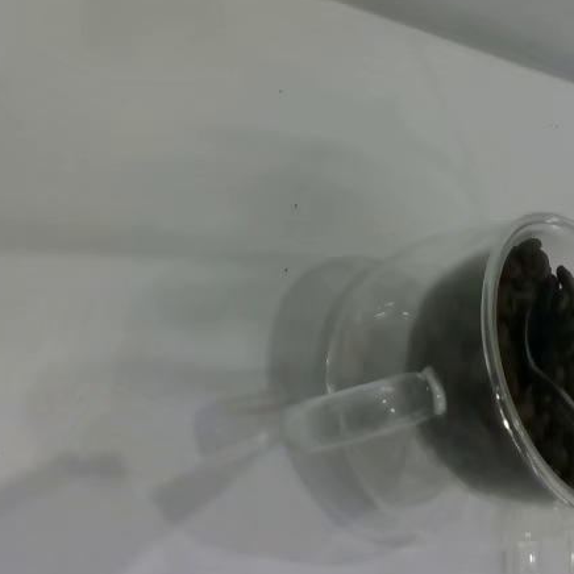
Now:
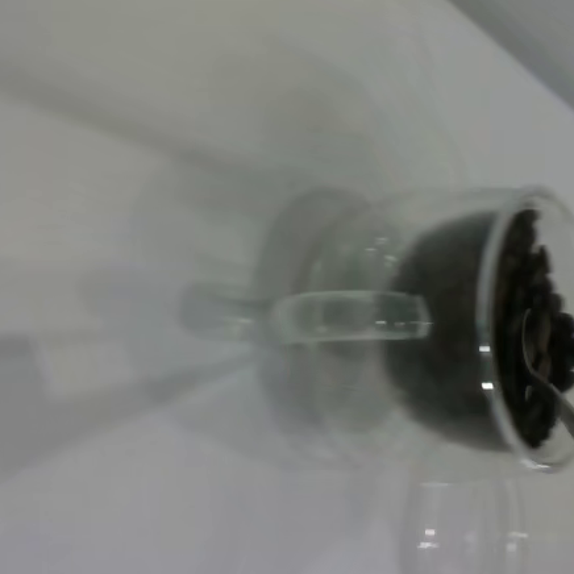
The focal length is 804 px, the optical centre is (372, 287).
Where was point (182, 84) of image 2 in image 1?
[143, 212]
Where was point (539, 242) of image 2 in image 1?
[553, 265]
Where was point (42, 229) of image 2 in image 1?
[27, 407]
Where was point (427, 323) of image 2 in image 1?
[442, 396]
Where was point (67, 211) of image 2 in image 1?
[50, 379]
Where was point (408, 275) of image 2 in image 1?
[419, 341]
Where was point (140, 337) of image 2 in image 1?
[157, 481]
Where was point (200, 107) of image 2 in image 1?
[169, 227]
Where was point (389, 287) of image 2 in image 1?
[404, 355]
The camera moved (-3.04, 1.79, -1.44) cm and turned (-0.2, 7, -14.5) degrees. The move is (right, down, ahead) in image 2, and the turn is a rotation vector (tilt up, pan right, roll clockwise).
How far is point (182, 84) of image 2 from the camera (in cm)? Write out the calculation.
Same point in image 1: (143, 212)
Lens distortion: small
Corrected for the turn = (143, 212) rotated by (0.2, -7, 14.5) degrees = (61, 136)
Parallax in x = 61 - 182 = -121 px
Pixels from centre = 61 - 372 = -311 px
Depth = (focal length * move right - pixels from centre * move ahead) / parallax = (804 * (-3.04) - (-311) * (-1.44)) / (-121) = (-2444.16 - 447.84) / (-121) = -2892 / (-121) = 23.9 cm
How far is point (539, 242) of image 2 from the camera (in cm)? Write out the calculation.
Same point in image 1: (553, 265)
Lens distortion: small
Corrected for the turn = (553, 265) rotated by (0.2, -7, 14.5) degrees = (453, 296)
Parallax in x = 453 - 539 = -86 px
Pixels from centre = 453 - 372 = 81 px
Depth = (focal length * move right - pixels from centre * move ahead) / parallax = (804 * (-3.04) - 81 * (-1.44)) / (-86) = (-2444.16 - (-116.64)) / (-86) = -2327.52 / (-86) = 27.1 cm
